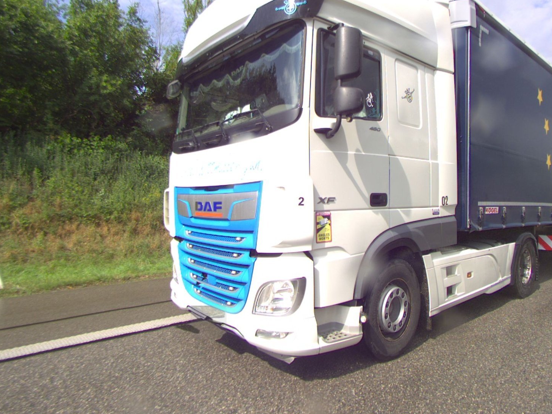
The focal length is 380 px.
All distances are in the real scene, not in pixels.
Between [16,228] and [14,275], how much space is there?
208 cm

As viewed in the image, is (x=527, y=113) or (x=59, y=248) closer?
(x=527, y=113)

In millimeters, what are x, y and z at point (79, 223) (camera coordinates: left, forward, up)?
(5388, 10518, -442)

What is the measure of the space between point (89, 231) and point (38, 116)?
7.31 m

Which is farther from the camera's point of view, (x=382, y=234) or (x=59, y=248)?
(x=59, y=248)

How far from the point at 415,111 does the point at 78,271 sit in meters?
7.40

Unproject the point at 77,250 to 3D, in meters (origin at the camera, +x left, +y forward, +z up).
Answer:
(5.06, 9.76, -1.07)

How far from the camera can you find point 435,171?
4087mm

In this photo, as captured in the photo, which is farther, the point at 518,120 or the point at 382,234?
the point at 518,120

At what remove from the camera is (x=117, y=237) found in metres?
10.7

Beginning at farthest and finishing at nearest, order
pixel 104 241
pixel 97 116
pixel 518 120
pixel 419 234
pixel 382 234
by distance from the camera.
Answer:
pixel 97 116 → pixel 104 241 → pixel 518 120 → pixel 419 234 → pixel 382 234

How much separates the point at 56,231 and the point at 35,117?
7.10 metres

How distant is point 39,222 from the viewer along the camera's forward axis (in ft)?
32.5

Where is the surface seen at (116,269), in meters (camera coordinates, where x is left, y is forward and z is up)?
(3.48, 8.36, -1.31)

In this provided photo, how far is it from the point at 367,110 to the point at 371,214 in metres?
0.89

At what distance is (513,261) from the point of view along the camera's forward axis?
562 cm

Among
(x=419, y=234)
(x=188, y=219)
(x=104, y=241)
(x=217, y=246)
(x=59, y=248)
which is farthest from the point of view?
(x=104, y=241)

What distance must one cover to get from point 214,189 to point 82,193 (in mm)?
8622

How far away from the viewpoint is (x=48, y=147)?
41.3 ft

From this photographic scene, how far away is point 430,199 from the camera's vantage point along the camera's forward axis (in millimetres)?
4031

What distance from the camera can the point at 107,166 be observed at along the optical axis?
12.8 m

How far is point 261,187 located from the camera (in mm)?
3491

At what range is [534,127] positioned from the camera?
20.0 feet
